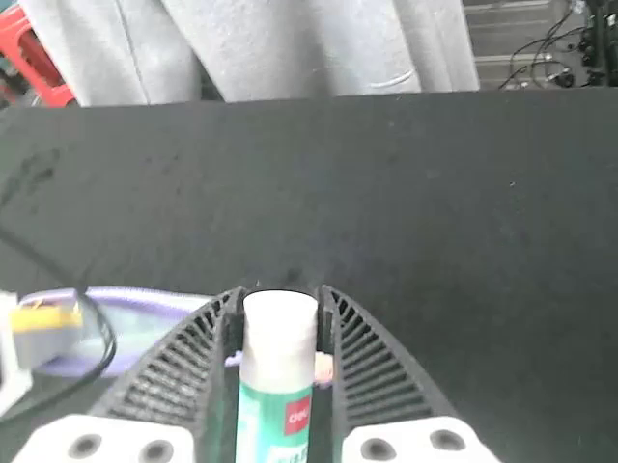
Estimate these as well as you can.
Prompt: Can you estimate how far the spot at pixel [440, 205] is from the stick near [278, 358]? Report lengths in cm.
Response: 29.8 cm.

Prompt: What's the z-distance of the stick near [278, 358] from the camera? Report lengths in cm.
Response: 12.1 cm.

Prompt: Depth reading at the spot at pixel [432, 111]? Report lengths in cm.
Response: 42.2 cm.

